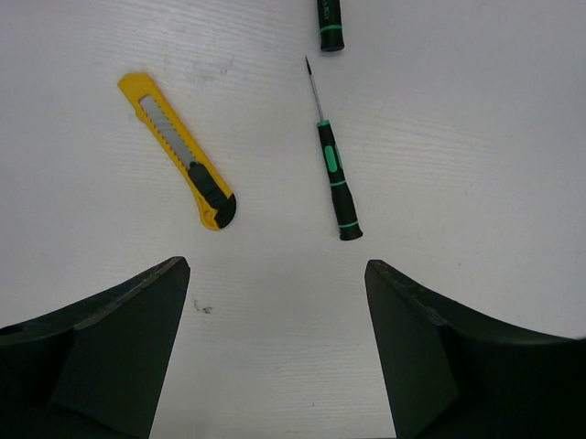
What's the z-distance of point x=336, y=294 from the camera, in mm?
Around 318 millimeters
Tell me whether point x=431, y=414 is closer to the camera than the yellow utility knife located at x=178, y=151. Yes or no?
Yes
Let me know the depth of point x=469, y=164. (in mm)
Around 308 millimeters
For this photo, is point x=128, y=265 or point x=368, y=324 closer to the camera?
Point x=128, y=265
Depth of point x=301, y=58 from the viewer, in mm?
Around 267 millimeters
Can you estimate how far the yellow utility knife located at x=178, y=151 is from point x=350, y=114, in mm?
Around 136 millimeters
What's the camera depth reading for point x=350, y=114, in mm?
Around 283 millimeters
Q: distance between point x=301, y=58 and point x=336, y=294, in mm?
Around 196 millimeters
